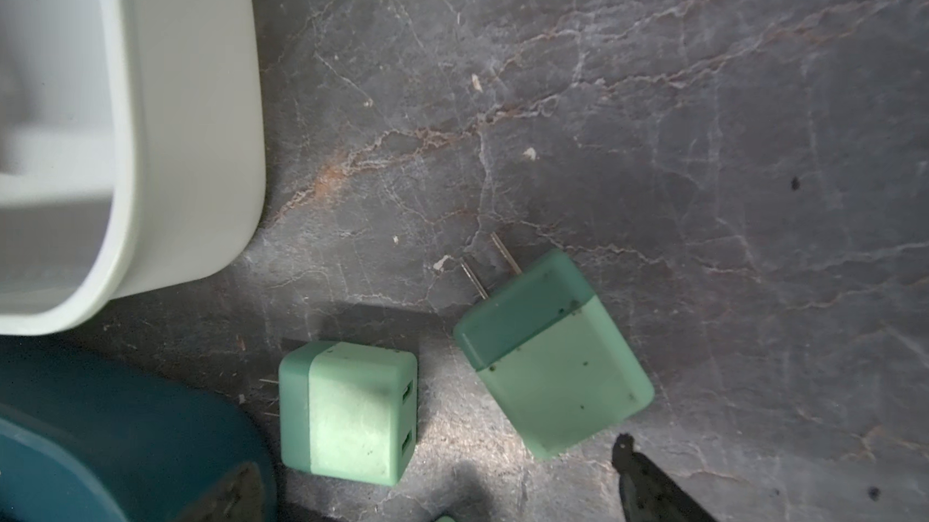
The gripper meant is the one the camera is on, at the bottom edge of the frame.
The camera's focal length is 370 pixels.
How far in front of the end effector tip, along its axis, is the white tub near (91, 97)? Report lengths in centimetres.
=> 13.0
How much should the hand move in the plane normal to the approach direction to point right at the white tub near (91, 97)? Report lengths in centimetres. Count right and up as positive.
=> -16.6, 8.5
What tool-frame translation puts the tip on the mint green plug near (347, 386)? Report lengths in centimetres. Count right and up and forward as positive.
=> -3.1, 0.4, 3.5
